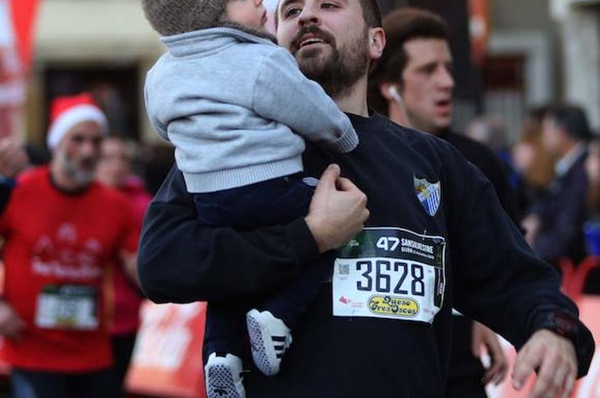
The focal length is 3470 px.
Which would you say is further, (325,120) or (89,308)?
(89,308)

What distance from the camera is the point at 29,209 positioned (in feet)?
52.7

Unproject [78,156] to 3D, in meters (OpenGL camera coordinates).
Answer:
(-1.05, 0.20, -16.43)

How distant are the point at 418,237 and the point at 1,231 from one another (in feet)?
27.2

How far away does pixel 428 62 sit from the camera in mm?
12914

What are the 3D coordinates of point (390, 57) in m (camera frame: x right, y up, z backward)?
(0.33, 0.53, -12.90)

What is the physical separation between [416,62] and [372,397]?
17.4 feet

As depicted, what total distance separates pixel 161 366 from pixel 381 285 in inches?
694

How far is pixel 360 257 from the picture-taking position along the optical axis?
7.93 metres

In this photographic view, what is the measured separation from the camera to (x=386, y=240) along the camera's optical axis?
26.1 ft

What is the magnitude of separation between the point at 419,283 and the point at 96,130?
29.2 ft

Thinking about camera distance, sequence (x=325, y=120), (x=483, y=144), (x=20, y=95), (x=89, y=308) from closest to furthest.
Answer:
(x=325, y=120) < (x=483, y=144) < (x=89, y=308) < (x=20, y=95)

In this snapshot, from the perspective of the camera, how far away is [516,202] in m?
12.5

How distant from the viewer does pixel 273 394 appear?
7.77 m

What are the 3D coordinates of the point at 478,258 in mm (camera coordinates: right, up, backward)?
(437, -145, -8456)

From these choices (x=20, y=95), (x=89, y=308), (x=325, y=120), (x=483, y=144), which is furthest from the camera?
(x=20, y=95)

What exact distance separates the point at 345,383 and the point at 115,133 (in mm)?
16040

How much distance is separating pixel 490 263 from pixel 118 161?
1188cm

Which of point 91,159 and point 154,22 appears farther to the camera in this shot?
point 91,159

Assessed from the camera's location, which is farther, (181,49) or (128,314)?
(128,314)

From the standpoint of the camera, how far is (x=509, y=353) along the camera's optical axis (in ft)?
62.0

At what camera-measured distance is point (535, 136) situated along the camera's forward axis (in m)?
25.9

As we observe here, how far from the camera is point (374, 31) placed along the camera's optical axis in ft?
28.4
